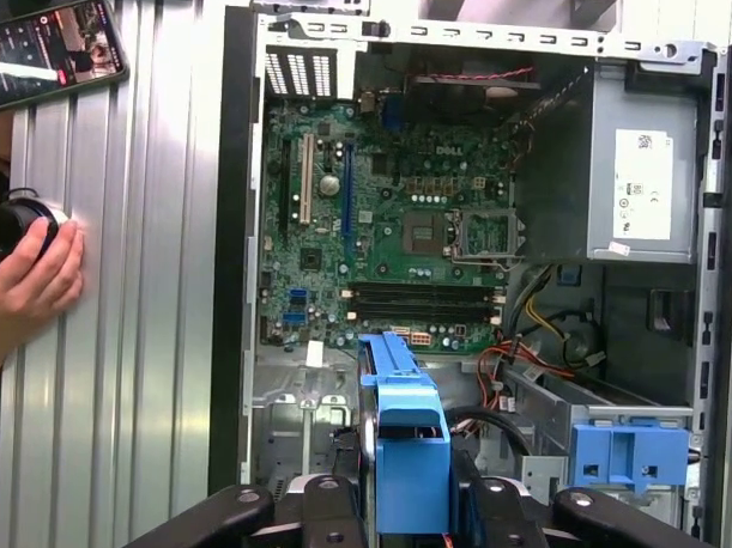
Tell which is farther away: the grey power supply box located at x=633, y=189 or the phone located at x=50, y=46.
Answer: I'd go with the phone.
How far does the camera sit from the green motherboard located at x=387, y=238? Roughly is fine.
Answer: That's 0.47 metres.
distance from camera to the ribbed metal bench located at x=137, y=346? Roughly is fine.
Answer: It's roughly 0.48 metres from the lens.
Could you estimate how far the disk located at x=404, y=448 is from the camera? Roughly is fine.
Answer: 0.13 metres from the camera.
Which is further off, the point at x=349, y=250 or the point at x=677, y=123?
Answer: The point at x=349, y=250 is the more distant one.
Quick one: depth of the point at x=140, y=358? Roughly is fine.
Answer: Around 0.48 metres.
For this image, determine the depth of the point at x=56, y=271. Roughly is fine.
Answer: Roughly 0.44 metres from the viewpoint.
Looking at this photo, what's the depth of the point at x=502, y=324? Roughly is fine.
Answer: About 0.48 metres.
